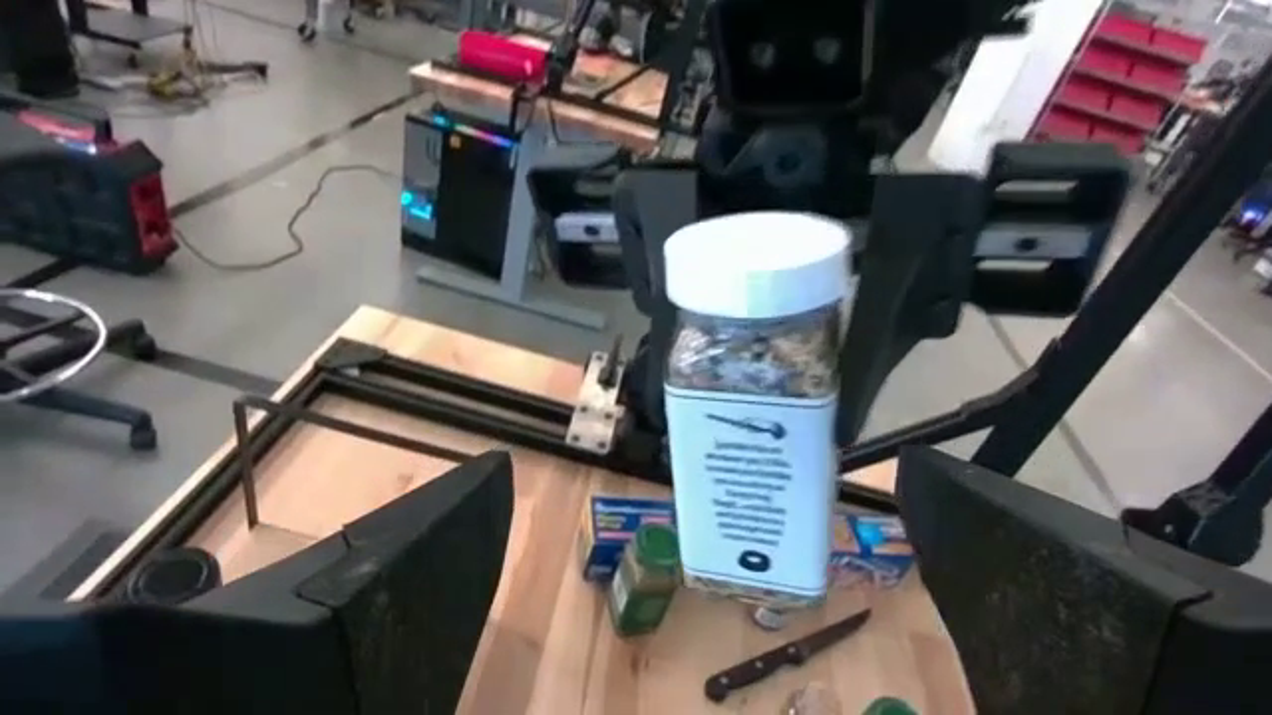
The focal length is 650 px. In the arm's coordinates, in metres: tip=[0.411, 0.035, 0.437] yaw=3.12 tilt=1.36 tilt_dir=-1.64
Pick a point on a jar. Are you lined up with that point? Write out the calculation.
Jar: pixel (756, 400)
Spot straight below the gripper: below the image
Gap right in the image ≈ 0.019 m
Gap up in the image ≈ 0.039 m
Image right, in the arm's axes = (cos(yaw), sin(yaw)) = (cos(3.12), sin(3.12)) = (-1.000, 0.022)
Image up, in the arm's axes = (-sin(yaw), cos(yaw)) = (-0.022, -1.000)
Move = gap right × image right + gap up × image up = 0.019 × (-1.000, 0.022) + 0.039 × (-0.022, -1.000) = (-0.020, -0.039) m
Goal = tip + move = (0.411, 0.035) + (-0.020, -0.039) = (0.391, -0.004) m
Length of the move = √((-0.020)² + (-0.039)²) = 0.044 m
Lined up (within 0.02 m)? 0.044 ≥ 0.02, so no
